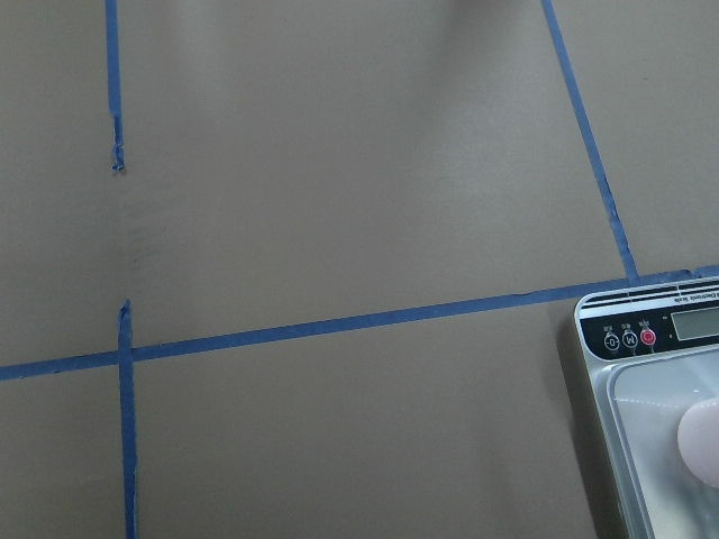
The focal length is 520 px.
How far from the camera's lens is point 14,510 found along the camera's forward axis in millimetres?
348

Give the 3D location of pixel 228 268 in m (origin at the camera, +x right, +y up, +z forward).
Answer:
(-0.101, 0.003, 0.403)

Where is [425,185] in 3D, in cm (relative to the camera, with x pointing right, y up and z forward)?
(5.4, 7.2, 43.4)

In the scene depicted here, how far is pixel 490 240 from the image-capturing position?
0.426 m

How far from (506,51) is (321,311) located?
0.293 metres

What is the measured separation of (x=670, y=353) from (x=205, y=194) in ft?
1.234

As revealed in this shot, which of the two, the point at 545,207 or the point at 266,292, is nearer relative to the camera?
the point at 266,292

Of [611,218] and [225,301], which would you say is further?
[611,218]

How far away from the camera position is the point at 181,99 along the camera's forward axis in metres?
0.438

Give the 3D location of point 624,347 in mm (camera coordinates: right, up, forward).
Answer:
(197, -56, 389)

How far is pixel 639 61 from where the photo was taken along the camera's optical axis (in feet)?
1.588

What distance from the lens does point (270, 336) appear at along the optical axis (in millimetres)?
392

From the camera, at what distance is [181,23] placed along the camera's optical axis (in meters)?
0.458

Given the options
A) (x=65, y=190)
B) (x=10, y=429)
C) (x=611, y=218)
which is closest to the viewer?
(x=10, y=429)

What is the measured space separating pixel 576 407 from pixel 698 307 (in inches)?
4.85

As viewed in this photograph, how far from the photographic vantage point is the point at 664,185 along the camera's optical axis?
17.76 inches

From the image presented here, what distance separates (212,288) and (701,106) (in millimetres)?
462

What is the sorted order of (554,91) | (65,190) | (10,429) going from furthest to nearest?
(554,91), (65,190), (10,429)

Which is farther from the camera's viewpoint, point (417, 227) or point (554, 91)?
point (554, 91)

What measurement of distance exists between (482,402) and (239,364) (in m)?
0.182

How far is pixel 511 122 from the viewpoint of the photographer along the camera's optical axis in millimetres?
457

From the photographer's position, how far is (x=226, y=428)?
0.372m

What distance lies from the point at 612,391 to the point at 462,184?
0.640 feet
